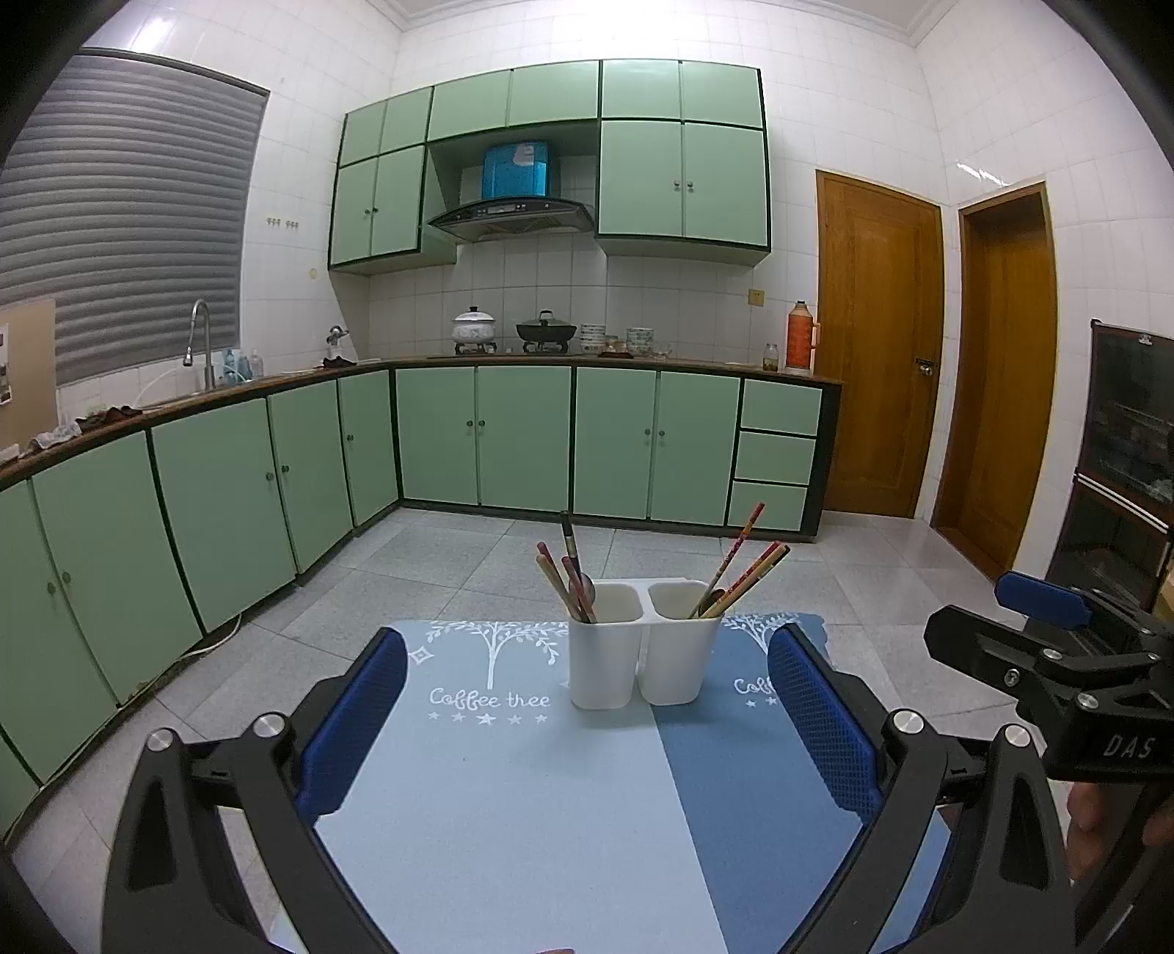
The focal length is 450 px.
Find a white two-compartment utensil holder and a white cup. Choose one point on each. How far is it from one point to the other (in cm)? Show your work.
White two-compartment utensil holder: pixel (642, 624), depth: about 39.7 cm
White cup: pixel (605, 650), depth: about 40.6 cm
Difference in the image plane: about 4.3 cm
Depth difference = 40.6 - 39.7 = 0.9 cm
Total distance = sqrt(difference in the image plane^2 + depth difference^2) = sqrt(4.3^2 + 0.9^2) = 4.4 cm
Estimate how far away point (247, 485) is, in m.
1.204
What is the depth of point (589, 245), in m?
2.205
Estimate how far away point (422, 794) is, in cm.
32.0
